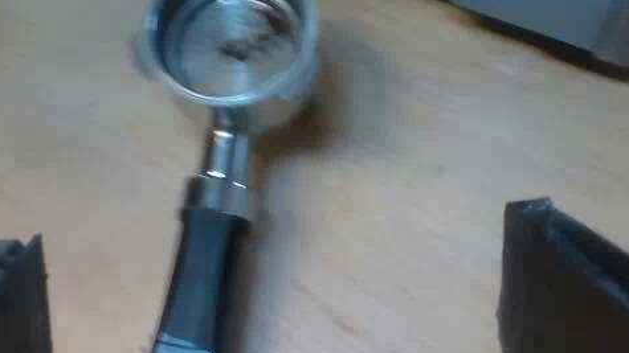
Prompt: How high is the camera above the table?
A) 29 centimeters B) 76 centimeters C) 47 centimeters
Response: A

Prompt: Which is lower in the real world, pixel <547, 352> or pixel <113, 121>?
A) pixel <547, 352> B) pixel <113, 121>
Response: B

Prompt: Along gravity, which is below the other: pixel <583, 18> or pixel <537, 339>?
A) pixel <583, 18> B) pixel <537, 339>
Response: A

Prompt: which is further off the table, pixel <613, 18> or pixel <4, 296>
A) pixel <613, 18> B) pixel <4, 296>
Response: B

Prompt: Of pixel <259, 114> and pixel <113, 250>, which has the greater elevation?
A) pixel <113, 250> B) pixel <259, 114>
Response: B

